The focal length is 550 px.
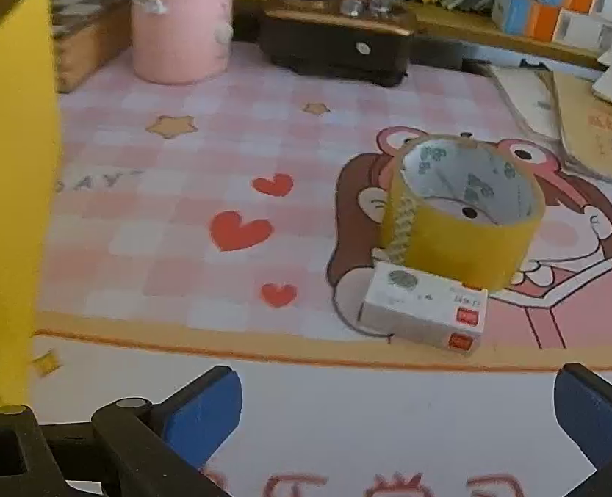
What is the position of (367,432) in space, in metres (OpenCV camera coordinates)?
(0.022, 0.071, 0.204)

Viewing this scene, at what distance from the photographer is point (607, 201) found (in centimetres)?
34.5

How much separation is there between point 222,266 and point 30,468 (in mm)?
199

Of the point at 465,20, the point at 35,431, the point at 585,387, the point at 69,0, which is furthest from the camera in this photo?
the point at 465,20

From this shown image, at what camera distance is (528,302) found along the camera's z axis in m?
0.264

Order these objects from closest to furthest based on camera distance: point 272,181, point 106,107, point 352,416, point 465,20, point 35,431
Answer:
1. point 35,431
2. point 352,416
3. point 272,181
4. point 106,107
5. point 465,20

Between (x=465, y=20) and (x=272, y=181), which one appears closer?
(x=272, y=181)

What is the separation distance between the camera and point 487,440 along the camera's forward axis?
0.663ft

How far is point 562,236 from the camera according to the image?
0.310 meters

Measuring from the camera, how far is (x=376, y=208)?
0.317 m

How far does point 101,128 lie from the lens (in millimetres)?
365

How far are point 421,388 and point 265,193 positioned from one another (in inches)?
6.00

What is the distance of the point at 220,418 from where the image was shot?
0.409ft

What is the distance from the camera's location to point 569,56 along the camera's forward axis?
49.7 centimetres

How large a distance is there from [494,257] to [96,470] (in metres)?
0.212

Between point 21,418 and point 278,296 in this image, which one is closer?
point 21,418

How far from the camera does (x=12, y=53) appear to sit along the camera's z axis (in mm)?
210

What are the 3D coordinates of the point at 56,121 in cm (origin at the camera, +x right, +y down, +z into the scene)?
(-15.6, -7.6, 30.7)

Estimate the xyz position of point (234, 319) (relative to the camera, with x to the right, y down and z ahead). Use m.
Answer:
(-0.032, 0.032, 0.245)

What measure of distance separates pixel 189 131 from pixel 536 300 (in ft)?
0.820

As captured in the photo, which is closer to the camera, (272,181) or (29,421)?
(29,421)

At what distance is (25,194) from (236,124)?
17.9 cm

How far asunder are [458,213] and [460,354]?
0.364 ft
